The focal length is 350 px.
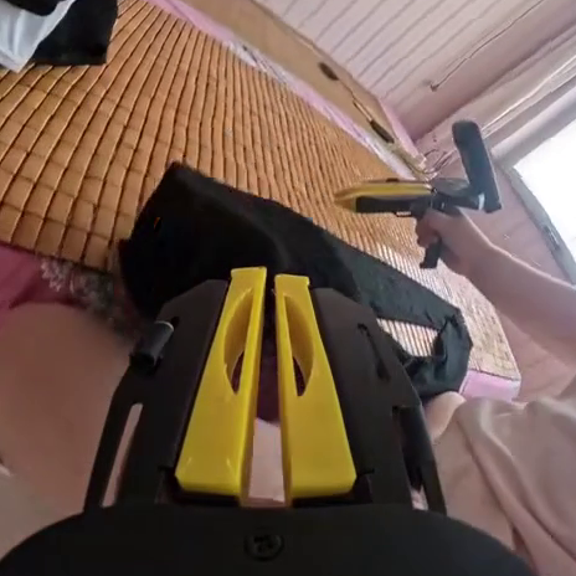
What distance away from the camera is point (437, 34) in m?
1.91

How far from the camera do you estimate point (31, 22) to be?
282mm

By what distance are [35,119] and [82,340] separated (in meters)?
0.30

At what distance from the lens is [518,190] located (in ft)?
6.74

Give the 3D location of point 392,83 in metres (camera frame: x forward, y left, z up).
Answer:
(2.225, -0.779, 1.480)

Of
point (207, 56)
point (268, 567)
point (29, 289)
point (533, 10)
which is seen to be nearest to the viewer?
point (268, 567)

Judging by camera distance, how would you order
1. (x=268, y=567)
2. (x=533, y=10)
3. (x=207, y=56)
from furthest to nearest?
1. (x=533, y=10)
2. (x=207, y=56)
3. (x=268, y=567)

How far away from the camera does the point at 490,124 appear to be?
2116mm

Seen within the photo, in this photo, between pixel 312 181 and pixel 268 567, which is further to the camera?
pixel 312 181

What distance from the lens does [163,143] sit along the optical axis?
50.3cm

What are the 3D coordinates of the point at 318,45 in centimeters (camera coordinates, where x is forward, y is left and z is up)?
(194.4, -20.9, 157.8)

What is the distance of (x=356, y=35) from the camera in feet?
6.26

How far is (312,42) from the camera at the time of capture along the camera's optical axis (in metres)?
1.90

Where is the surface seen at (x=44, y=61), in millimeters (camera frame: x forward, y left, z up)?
(373, 363, 333)

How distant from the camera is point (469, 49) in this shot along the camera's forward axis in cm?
199.2

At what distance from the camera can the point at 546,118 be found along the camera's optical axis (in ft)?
6.63

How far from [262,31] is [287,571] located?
67.76 inches

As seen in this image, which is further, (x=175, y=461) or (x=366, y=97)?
(x=366, y=97)

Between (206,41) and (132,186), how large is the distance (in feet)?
2.35

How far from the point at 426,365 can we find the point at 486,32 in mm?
2579

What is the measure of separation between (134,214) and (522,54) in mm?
3108

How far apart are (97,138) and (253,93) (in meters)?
0.57

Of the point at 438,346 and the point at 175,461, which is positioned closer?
the point at 175,461
